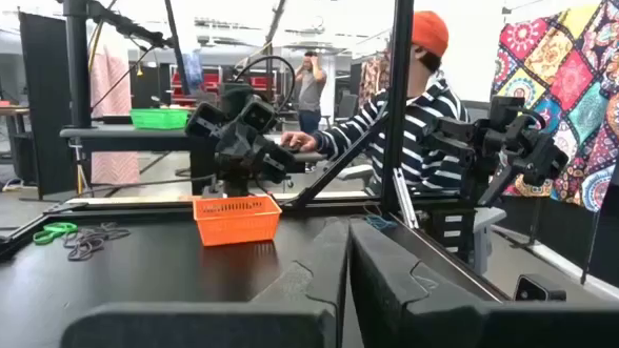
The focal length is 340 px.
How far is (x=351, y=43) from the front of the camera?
3.48 meters

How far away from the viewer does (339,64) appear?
3.56 metres

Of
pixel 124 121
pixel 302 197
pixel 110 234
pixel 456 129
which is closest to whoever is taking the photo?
pixel 110 234

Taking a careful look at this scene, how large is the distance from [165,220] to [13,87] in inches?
157.82

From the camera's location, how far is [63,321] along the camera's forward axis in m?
0.40

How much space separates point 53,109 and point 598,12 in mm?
3631

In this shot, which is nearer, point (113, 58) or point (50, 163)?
point (113, 58)

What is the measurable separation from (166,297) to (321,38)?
11.092 feet

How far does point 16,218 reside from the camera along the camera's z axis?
275.1 cm

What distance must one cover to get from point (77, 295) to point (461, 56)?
3.01m

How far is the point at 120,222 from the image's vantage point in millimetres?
690

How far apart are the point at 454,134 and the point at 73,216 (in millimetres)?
870

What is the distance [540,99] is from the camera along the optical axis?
1.48m

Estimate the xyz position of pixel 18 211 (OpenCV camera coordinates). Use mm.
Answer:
(-2431, 317, 2873)

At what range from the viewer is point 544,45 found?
1458 millimetres

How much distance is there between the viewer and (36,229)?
0.62 metres

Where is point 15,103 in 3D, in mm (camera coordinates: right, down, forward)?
(-2998, -719, 3506)

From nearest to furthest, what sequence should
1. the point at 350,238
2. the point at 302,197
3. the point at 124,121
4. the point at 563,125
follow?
1. the point at 350,238
2. the point at 302,197
3. the point at 124,121
4. the point at 563,125

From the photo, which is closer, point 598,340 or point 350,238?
point 598,340

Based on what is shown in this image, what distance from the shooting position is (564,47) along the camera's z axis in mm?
1386

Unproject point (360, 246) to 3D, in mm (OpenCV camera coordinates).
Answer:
(13, 18, 85)

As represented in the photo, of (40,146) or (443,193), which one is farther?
(40,146)

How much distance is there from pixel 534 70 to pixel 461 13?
1.45 m
